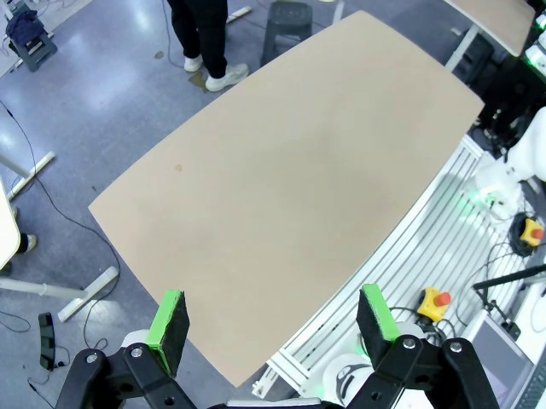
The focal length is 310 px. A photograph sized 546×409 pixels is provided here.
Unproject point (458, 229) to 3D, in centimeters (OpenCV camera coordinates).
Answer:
(61.5, 6.4, 89.1)

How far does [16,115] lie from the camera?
6.213 feet

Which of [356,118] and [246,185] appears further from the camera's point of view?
[356,118]

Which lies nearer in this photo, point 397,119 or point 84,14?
point 397,119

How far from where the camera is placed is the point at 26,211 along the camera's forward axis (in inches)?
65.23

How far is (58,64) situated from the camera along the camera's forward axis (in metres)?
2.067

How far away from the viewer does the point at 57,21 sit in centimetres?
228.1

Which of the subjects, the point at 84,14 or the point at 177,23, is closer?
the point at 177,23

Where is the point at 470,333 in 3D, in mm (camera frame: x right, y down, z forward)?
(589, 366, 732)

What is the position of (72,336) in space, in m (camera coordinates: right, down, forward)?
(-1.173, 0.747, 1.445)

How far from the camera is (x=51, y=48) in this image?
2.080 meters

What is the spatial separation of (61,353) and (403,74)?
2.200 m

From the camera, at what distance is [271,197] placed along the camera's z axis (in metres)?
0.759

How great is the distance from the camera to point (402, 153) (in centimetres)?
81.0

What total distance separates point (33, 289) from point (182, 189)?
914mm

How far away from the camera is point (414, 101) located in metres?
0.870

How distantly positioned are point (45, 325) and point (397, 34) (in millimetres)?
2343

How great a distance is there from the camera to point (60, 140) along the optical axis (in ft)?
5.984

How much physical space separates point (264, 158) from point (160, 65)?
174.5 cm

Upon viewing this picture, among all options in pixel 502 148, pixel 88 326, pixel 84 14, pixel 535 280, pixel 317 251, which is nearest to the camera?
pixel 317 251

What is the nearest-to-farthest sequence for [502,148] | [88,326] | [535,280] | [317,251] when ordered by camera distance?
[317,251]
[535,280]
[88,326]
[502,148]

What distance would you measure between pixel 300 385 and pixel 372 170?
2.004 ft

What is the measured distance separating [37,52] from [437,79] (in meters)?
3.275
